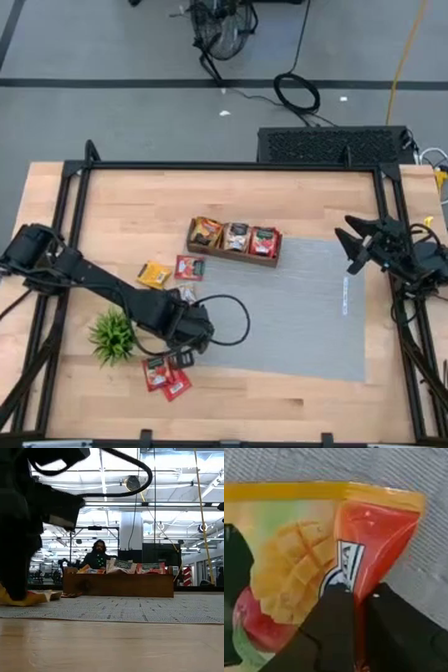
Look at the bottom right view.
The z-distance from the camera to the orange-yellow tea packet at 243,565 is 10.4 centimeters.
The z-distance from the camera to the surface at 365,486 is 10.2 centimeters.
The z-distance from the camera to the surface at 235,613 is 10.7 centimeters.
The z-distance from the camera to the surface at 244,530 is 10.2 centimeters.
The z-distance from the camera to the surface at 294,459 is 10.7 centimeters.
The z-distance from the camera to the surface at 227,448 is 10.5 centimeters.
